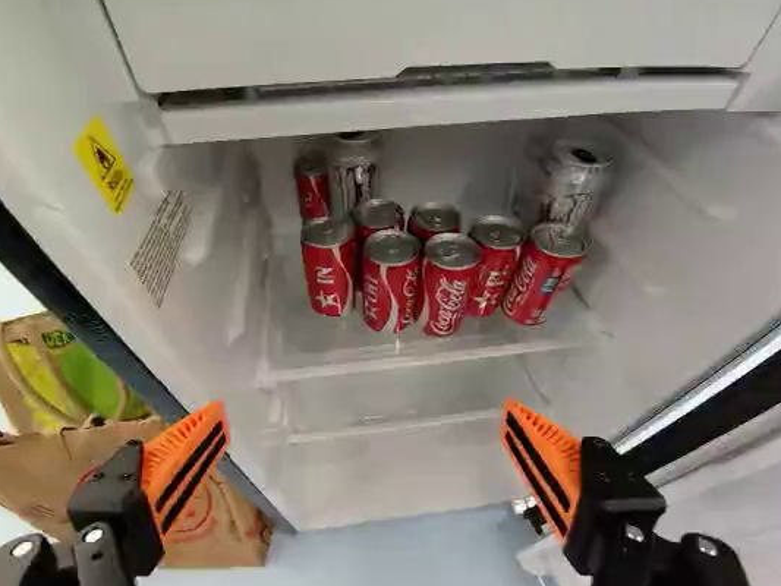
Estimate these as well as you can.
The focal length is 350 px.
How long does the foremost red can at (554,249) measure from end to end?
10.9 centimetres
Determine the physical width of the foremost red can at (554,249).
4.5 centimetres
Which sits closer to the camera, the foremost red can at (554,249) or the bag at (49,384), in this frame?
The foremost red can
